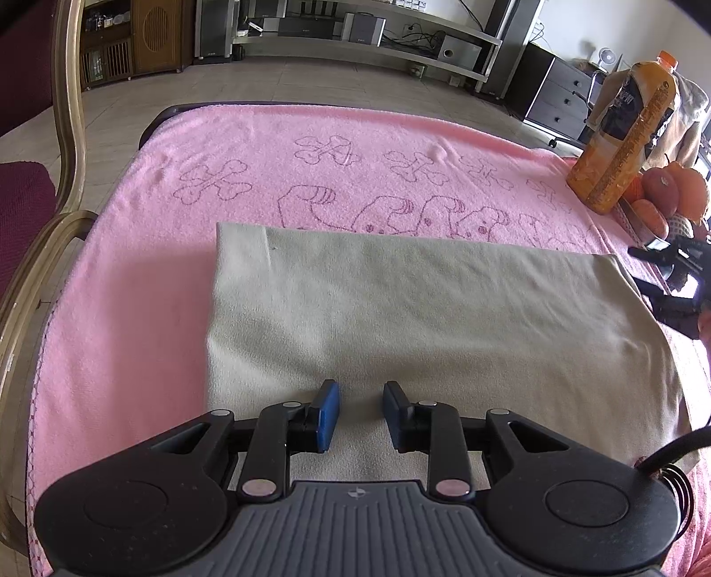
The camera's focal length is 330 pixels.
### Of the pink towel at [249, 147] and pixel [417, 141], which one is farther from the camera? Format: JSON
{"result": "pixel [417, 141]"}

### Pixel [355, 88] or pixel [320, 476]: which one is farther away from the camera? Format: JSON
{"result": "pixel [355, 88]"}

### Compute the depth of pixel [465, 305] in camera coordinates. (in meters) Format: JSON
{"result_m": 0.202}

